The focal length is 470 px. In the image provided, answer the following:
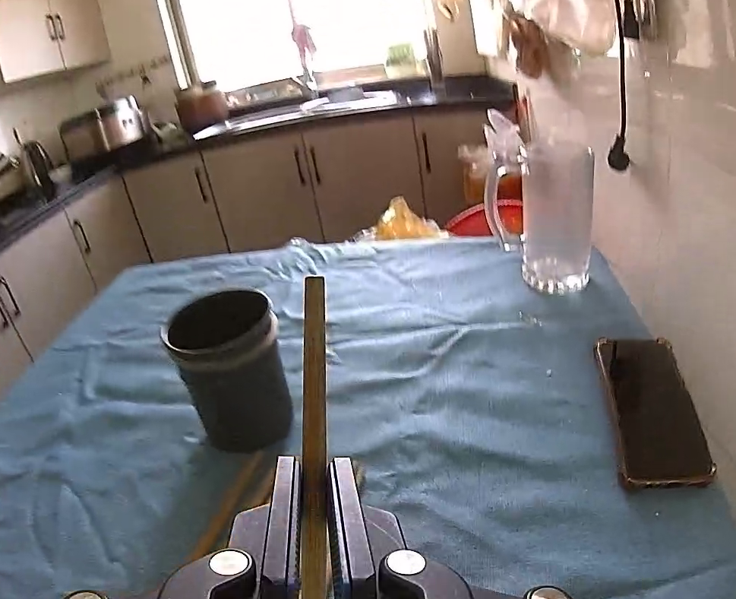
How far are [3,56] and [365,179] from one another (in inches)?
55.74

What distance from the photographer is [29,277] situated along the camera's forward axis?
1.080m

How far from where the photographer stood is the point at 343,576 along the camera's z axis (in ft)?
0.233

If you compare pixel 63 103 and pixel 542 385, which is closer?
pixel 542 385

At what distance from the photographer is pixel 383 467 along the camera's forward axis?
30.7 centimetres

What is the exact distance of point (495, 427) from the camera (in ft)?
1.073

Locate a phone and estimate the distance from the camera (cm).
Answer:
(652, 410), 30.5 cm

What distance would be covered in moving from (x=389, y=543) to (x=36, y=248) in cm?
142.5

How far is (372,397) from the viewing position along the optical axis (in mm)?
372

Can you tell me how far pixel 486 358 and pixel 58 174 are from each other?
73.36 inches

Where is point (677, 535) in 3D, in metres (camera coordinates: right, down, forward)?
(0.203, 0.139, 0.220)

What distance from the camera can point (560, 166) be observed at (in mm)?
421

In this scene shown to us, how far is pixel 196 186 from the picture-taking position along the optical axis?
1.569 metres

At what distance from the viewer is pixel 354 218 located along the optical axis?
1.591m

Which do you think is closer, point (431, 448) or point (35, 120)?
point (431, 448)

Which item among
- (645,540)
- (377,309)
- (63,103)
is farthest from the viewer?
(63,103)

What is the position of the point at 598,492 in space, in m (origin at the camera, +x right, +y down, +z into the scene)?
(0.157, 0.121, 0.263)

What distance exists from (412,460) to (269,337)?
0.131 m
